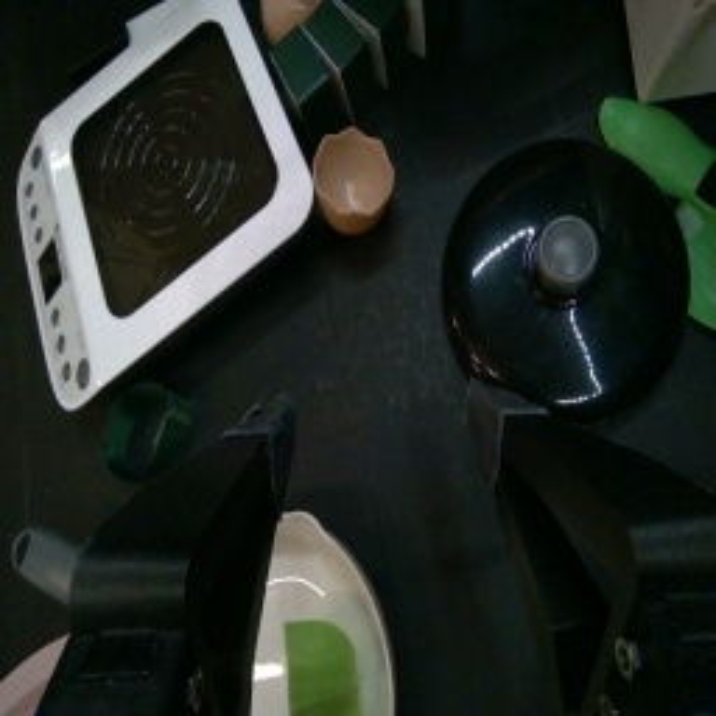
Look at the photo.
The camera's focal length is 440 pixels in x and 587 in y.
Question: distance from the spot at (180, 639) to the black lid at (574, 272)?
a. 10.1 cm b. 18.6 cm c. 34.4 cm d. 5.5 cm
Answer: b.

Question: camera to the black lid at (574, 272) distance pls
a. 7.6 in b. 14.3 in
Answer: a.

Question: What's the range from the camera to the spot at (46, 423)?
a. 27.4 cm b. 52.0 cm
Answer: a.

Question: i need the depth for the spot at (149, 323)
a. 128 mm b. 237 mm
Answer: b.

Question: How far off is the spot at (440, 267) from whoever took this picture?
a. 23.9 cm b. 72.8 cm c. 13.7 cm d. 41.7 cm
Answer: a.

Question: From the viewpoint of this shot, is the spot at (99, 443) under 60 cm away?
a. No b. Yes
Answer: b.

